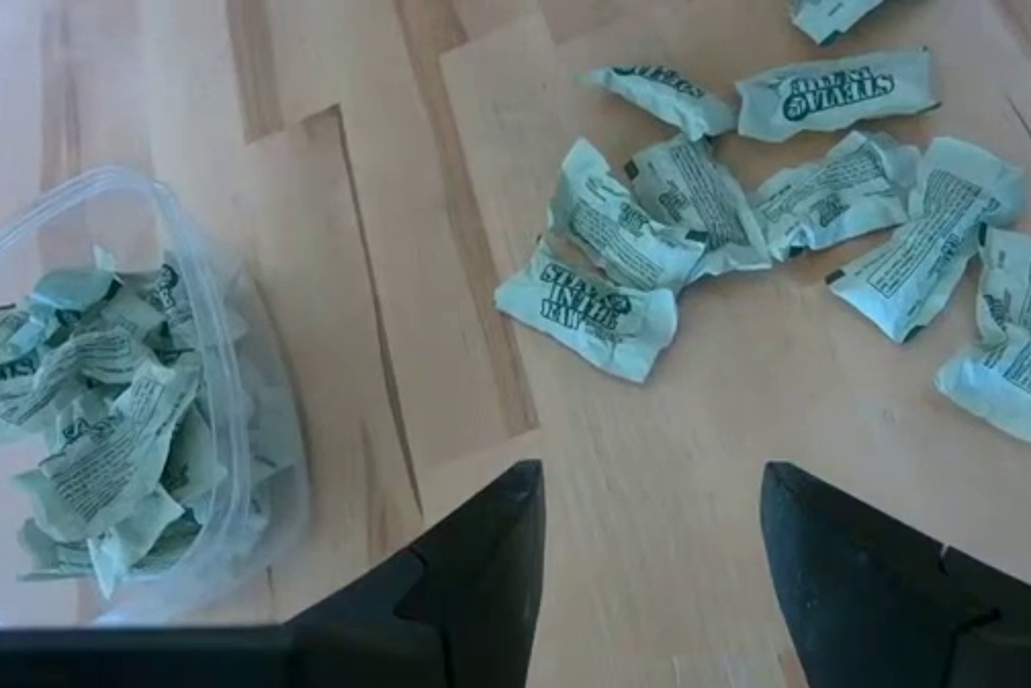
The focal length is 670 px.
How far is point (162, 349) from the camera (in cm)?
21.1
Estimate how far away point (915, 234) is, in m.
0.179
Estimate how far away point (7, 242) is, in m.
0.279
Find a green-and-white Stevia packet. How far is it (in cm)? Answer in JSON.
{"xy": [819, 95], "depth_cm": 20.3}
